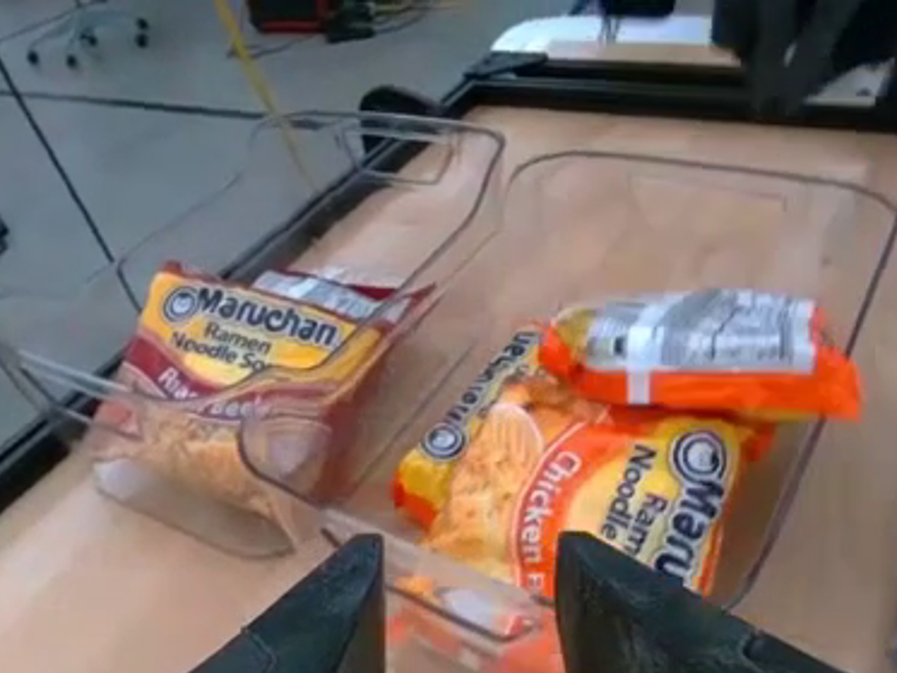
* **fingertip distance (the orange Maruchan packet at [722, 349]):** 20.2 centimetres
